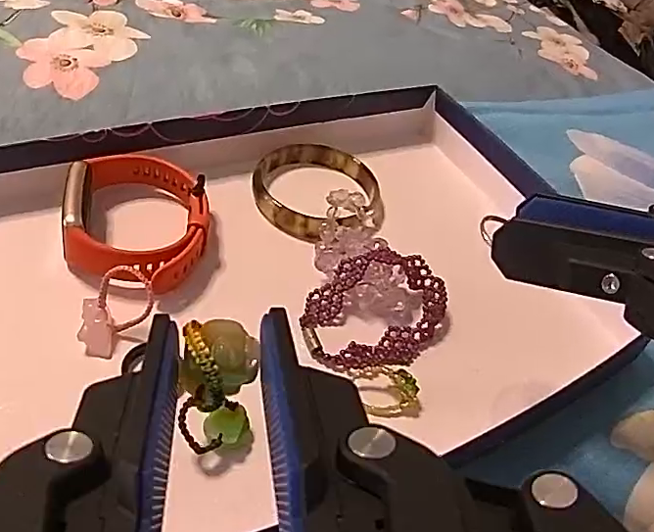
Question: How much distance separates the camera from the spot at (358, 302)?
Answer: 24.0 cm.

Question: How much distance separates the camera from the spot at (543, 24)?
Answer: 80.9 cm.

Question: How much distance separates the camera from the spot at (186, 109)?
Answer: 45.3 cm.

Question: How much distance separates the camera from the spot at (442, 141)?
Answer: 34.0 cm.

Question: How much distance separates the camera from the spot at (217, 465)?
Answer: 18.8 cm.

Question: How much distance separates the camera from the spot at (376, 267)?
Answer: 23.9 cm.

